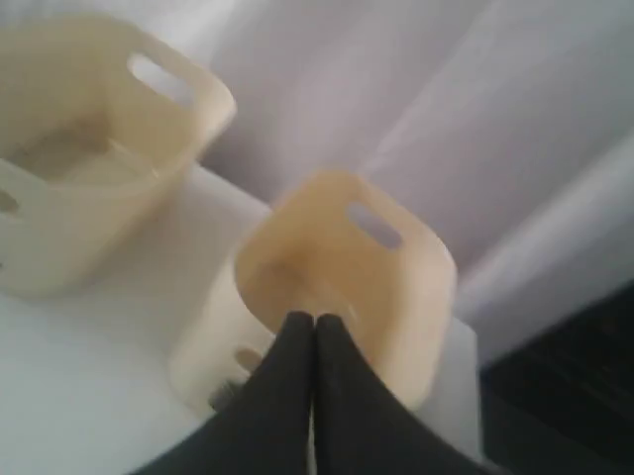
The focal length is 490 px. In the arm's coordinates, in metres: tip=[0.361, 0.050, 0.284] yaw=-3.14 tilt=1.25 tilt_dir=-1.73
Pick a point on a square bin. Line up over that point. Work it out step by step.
Square bin: pixel (416, 296)
Spot straight below the gripper: below the image
Error right in the image ≈ 0.216 m
Error up in the image ≈ 0.249 m
Image right, in the arm's axes = (cos(yaw), sin(yaw)) = (cos(-3.14), sin(-3.14)) = (-1.000, -0.002)
Image up, in the arm's axes = (-sin(yaw), cos(yaw)) = (0.002, -1.000)
Move = error right × image right + error up × image up = 0.216 × (-1.000, -0.002) + 0.249 × (0.002, -1.000) = (-0.216, -0.249) m
Target = tip + move = (0.361, 0.050) + (-0.216, -0.249) = (0.145, -0.199) m
Distance to move = √((-0.216)² + (-0.249)²) = 0.330 m
Lined up before the move (within 0.02 m)? 0.330 ≥ 0.02, so no
